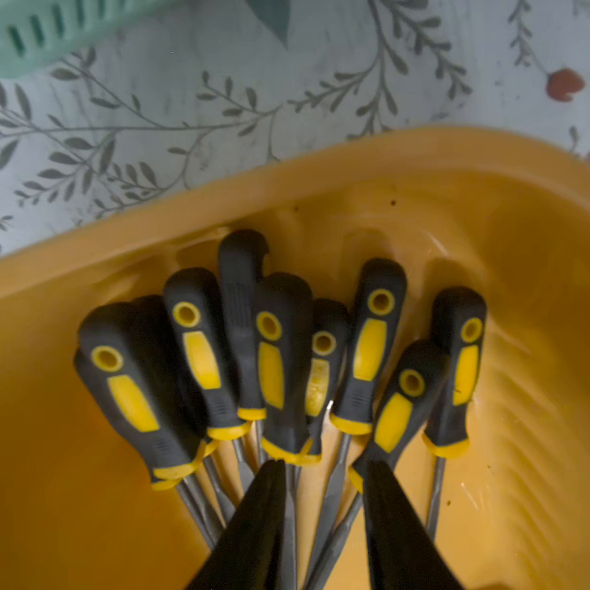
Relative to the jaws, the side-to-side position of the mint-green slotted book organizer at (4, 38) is 9 cm left.
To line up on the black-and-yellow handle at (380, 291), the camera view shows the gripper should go up.
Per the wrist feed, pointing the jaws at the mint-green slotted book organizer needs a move up.
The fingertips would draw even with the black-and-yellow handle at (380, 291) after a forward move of 3 cm.
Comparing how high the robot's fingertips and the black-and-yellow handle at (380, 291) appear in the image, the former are lower.
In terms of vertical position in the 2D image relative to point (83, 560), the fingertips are further up.
